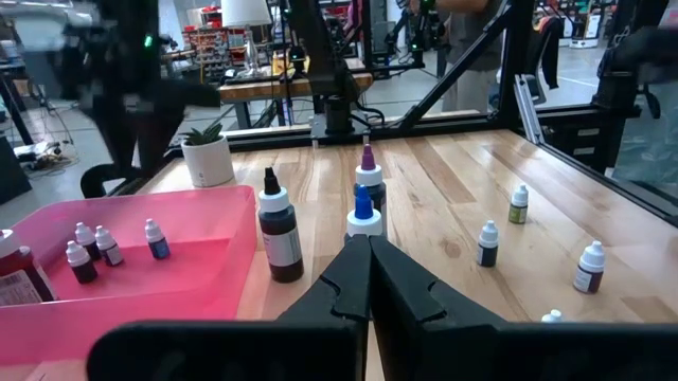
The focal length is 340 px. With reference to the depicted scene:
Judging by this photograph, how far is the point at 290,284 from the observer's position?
348mm

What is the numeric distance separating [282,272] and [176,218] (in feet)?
0.56

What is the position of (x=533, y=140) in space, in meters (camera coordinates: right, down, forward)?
(0.360, -0.101, 0.641)

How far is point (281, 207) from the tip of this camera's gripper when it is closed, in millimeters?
223

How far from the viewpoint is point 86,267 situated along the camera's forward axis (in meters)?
0.37

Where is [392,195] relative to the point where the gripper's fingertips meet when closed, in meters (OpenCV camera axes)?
(0.064, -0.017, 0.394)

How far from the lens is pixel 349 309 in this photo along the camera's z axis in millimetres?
61

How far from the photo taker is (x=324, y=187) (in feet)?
1.80

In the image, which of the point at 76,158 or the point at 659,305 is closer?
the point at 659,305

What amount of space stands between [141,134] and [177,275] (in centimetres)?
15.4

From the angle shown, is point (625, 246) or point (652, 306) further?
point (625, 246)

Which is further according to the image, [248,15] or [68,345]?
[248,15]

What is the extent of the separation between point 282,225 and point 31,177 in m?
3.48

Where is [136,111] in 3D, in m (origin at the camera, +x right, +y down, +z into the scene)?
(-0.196, -0.078, 0.323)

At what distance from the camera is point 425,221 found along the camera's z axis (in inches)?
17.01

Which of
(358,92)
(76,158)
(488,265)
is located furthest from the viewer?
(76,158)

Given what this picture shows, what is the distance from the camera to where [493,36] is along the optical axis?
65.9cm

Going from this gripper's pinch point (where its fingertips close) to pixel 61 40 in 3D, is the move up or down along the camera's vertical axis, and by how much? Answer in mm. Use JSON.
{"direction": "up", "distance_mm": 147}

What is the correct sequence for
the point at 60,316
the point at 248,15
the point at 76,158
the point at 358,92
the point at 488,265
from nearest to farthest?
the point at 60,316
the point at 488,265
the point at 358,92
the point at 248,15
the point at 76,158

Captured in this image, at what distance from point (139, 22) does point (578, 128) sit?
0.81 meters

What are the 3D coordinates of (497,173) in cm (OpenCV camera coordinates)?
(24.8, -3.3, 54.5)

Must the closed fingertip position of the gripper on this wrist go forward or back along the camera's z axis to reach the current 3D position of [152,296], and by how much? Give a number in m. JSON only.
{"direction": "forward", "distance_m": 0.145}

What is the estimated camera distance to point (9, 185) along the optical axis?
94.52 inches

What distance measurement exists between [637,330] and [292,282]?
33.6 centimetres

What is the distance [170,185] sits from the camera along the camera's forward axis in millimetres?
593

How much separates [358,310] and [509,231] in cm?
38.8

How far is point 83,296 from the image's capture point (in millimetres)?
355
